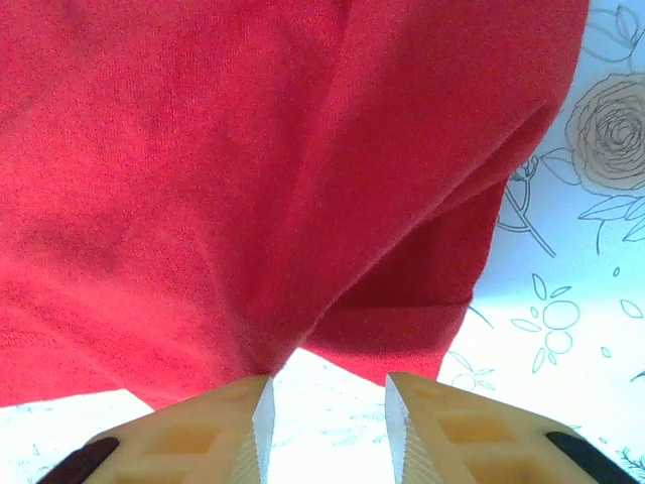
Relative to the camera, the spot at pixel x=330, y=229 sits at a depth of 103 mm.
Seen from the camera, the spot at pixel x=363, y=187 lies at a depth of 103 mm.
The camera sees the spot at pixel x=18, y=435 at a depth of 156 mm.
Comparing the spot at pixel x=481, y=412 with the spot at pixel x=592, y=376, the object at greater depth is the spot at pixel x=592, y=376.
